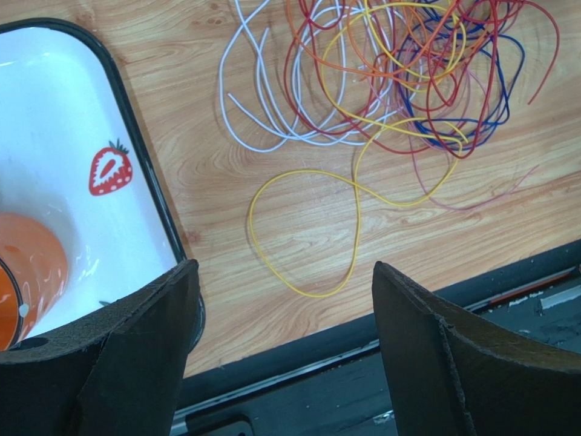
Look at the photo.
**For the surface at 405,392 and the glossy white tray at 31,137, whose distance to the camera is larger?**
glossy white tray at 31,137

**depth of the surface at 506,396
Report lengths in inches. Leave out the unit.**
2.3

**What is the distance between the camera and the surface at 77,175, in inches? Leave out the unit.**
11.4

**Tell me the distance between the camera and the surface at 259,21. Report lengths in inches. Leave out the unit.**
11.9

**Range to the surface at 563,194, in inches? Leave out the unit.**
15.2

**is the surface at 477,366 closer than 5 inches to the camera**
Yes

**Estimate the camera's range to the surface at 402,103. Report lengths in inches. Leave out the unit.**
13.2

